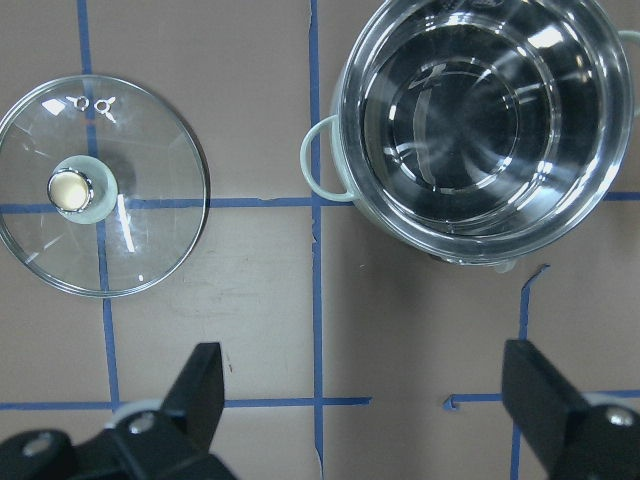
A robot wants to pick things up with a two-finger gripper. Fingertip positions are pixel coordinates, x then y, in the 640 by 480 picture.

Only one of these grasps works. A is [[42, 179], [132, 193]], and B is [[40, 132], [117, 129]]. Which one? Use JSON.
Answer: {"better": "A", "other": "misses"}

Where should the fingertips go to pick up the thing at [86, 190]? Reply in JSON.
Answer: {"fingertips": [[46, 167], [122, 205]]}

